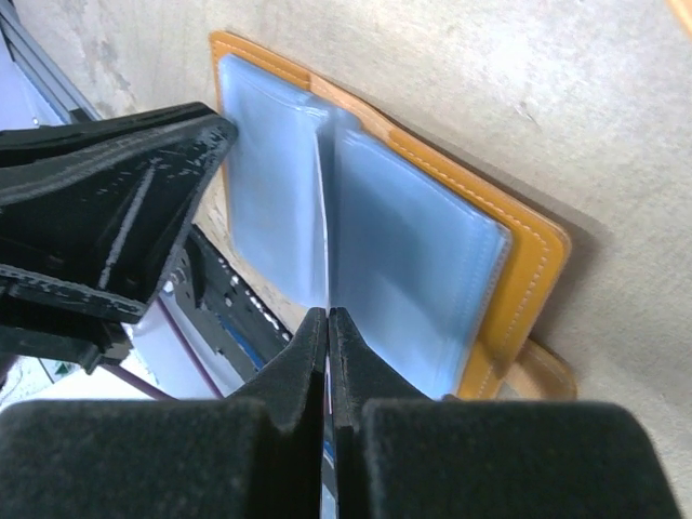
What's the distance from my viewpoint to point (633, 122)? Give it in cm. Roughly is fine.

Estimated at 9 cm.

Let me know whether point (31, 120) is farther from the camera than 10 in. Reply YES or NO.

YES.

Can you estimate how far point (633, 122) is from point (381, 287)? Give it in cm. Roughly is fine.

~9 cm

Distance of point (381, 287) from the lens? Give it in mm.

Around 164 mm.

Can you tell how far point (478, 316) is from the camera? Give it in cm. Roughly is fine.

Estimated at 13 cm.

